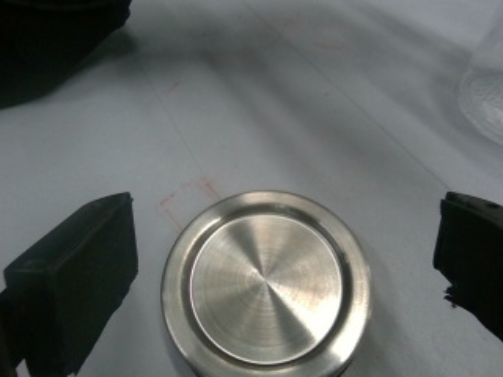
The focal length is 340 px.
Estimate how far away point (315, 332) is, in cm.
10.6
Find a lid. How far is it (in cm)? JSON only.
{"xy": [268, 285], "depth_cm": 11.5}
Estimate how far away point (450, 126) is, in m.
0.173
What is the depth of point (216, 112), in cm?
19.0
